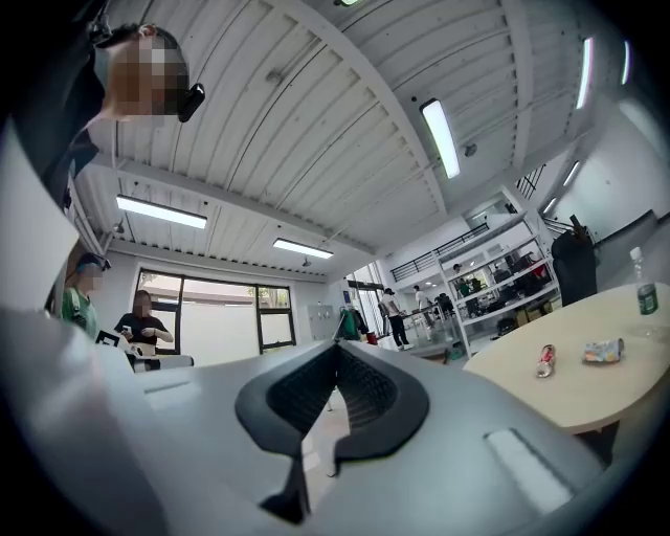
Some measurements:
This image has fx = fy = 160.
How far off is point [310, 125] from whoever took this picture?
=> 1.25 metres
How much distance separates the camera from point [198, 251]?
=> 2.49 metres
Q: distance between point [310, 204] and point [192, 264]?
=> 2.66 metres
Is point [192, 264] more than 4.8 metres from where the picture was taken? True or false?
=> False
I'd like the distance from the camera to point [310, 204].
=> 2.26 metres
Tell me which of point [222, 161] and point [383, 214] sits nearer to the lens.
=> Point [222, 161]
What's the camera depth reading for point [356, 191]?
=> 2.21 metres
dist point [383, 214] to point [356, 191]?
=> 0.89 metres
